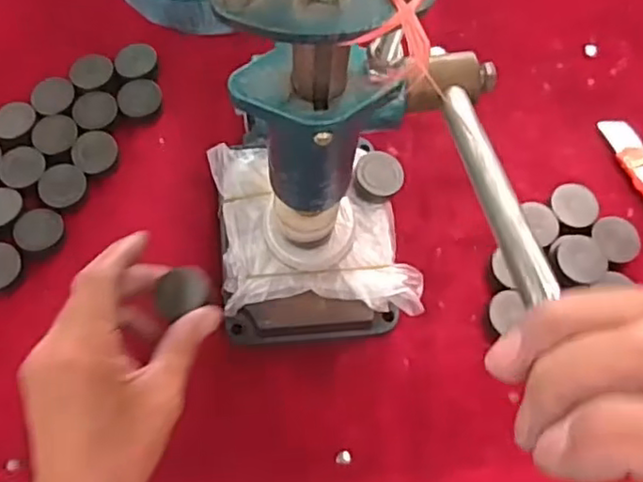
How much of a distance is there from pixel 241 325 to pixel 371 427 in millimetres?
106

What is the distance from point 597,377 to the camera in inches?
7.46

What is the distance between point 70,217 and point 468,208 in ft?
0.942

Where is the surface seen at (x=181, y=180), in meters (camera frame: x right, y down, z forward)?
(-0.105, -0.045, 0.469)

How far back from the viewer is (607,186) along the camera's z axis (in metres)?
0.482

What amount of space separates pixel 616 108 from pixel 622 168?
0.055 m

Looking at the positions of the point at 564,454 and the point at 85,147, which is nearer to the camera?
the point at 564,454

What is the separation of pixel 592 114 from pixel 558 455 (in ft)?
1.263

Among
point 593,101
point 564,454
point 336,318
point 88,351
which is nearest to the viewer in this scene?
point 564,454

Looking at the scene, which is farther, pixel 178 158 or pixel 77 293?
pixel 178 158

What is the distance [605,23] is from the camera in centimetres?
54.1

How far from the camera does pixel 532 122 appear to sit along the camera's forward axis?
0.497 metres

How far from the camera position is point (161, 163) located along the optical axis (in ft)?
1.544

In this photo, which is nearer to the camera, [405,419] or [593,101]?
[405,419]

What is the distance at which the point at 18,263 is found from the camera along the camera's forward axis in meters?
0.428

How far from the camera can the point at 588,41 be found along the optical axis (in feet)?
1.745

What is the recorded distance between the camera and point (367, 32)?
206 mm

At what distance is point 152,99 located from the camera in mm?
478

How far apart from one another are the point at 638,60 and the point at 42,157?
0.472m

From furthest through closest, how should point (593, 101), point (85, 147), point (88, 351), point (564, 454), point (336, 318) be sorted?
1. point (593, 101)
2. point (85, 147)
3. point (336, 318)
4. point (88, 351)
5. point (564, 454)

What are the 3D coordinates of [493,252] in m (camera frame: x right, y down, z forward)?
(0.118, 0.007, 0.453)

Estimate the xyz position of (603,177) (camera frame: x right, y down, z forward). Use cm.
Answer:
(20.7, -4.8, 48.4)

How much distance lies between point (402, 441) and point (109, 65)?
34.8 cm
